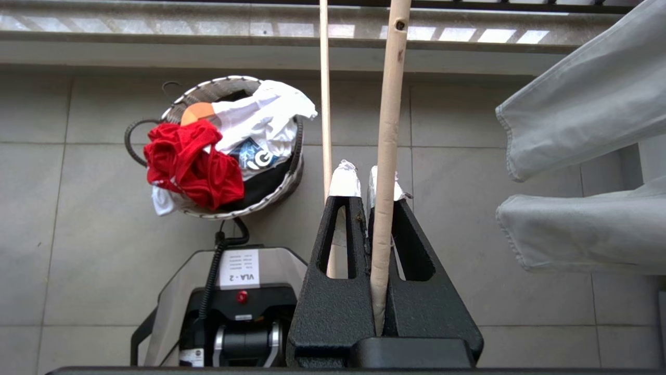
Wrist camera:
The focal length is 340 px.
> Width of the garment greater than 10 cm?
Yes.
> distance from camera to the laundry basket in centimeters? Answer in a sentence.
The camera is 85.6 cm from the laundry basket.
